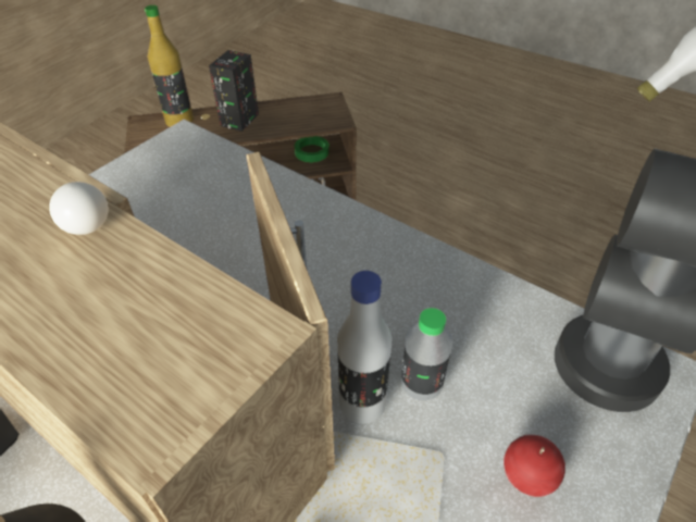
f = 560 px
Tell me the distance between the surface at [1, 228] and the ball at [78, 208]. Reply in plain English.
A string stretched from the surface at [1, 228] to the ball at [78, 208] would measure 9.9 cm.

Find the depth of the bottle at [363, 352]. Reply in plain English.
The camera is separated from the bottle at [363, 352] by 59.1 cm.

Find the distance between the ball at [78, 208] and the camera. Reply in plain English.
Measured from the camera, the ball at [78, 208] is 48.3 cm away.

